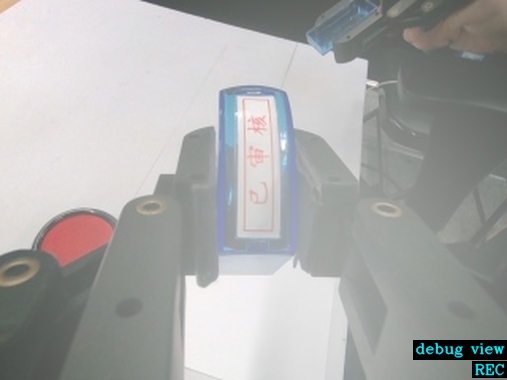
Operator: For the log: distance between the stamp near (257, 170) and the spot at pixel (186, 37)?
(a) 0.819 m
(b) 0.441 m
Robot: (b) 0.441 m
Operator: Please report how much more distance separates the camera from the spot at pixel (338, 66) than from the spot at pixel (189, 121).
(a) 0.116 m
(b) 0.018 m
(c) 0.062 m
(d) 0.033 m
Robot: (a) 0.116 m
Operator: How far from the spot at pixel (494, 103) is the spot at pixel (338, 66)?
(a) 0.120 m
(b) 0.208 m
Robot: (b) 0.208 m
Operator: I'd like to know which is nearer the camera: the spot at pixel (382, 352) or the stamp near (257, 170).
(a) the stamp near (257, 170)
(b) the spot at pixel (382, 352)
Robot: (b) the spot at pixel (382, 352)
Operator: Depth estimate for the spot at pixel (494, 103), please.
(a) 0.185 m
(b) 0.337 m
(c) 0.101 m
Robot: (b) 0.337 m
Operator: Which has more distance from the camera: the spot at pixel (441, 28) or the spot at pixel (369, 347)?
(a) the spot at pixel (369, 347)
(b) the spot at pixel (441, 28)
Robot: (b) the spot at pixel (441, 28)
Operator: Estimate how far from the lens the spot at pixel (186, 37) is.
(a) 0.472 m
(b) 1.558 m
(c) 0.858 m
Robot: (a) 0.472 m
